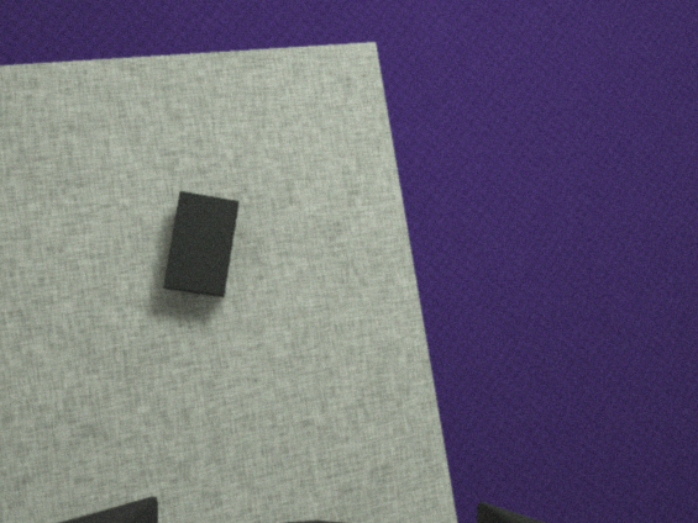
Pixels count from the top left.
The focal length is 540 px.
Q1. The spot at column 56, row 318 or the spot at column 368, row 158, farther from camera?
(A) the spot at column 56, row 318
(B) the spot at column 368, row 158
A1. B

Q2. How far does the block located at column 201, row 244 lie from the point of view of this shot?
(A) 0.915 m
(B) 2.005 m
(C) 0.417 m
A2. C

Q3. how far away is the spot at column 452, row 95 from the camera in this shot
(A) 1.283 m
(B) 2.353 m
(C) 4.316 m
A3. A

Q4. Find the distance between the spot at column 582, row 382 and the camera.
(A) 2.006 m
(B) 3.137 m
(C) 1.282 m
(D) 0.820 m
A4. C

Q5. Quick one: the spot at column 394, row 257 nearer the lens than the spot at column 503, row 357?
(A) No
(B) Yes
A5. B

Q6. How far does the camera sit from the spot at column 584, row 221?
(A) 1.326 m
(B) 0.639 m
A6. A

